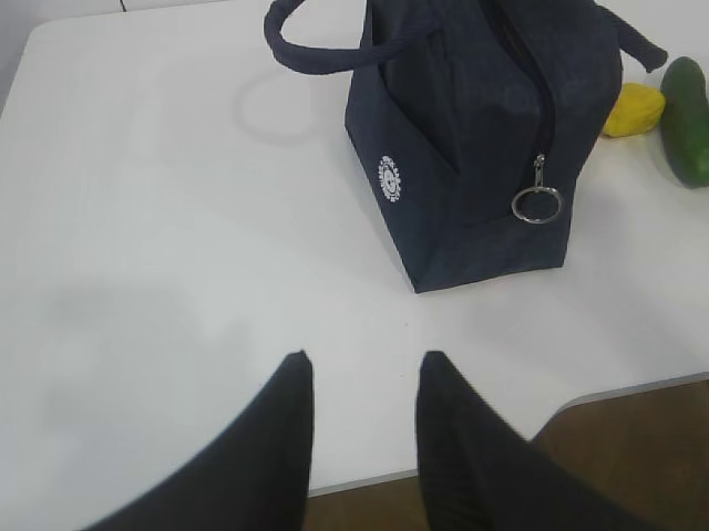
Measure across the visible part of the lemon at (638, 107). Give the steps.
Physical size ≈ 5.1 cm
Endpoints: (626, 136), (648, 86)
Size in pixels = √((648 - 626)² + (136 - 86)²) = 55 px
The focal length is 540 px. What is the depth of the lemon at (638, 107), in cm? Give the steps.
Distance = focal length · physical size / size in pixels = 540 · 5.1 / 55 = 50.1 cm
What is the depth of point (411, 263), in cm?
40.1
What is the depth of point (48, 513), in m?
0.32
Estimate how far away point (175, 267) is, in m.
0.43
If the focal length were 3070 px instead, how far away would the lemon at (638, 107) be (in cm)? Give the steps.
Distance = focal length · physical size / size in pixels = 3070 · 5.1 / 55 = 284.7 cm
